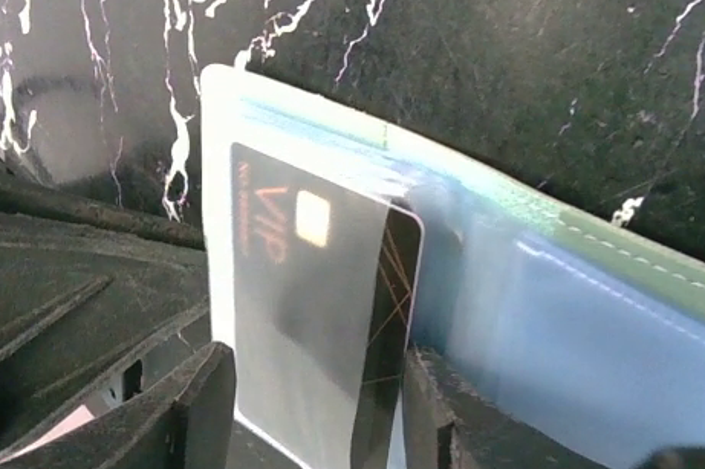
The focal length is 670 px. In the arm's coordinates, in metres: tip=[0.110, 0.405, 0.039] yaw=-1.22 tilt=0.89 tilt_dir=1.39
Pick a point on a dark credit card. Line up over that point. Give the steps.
Dark credit card: at (328, 242)
Spot straight below the gripper: (329, 349)
Gap right in the picture ~ -0.001 m
Gap up in the picture ~ 0.027 m
Picture right, in the arm's axes = (cos(yaw), sin(yaw)) = (cos(-1.22), sin(-1.22)) = (0.344, -0.939)
Picture up, in the arm's axes = (-sin(yaw), cos(yaw)) = (0.939, 0.344)
Move = gap right * picture right + gap up * picture up = -0.001 * (0.344, -0.939) + 0.027 * (0.939, 0.344) = (0.025, 0.010) m
New position = tip + move = (0.110, 0.405) + (0.025, 0.010) = (0.135, 0.415) m
Length of the move = sqrt(0.025**2 + 0.010**2) = 0.027 m
Lined up already (within 0.02 m)? 0.027 >= 0.02, so no
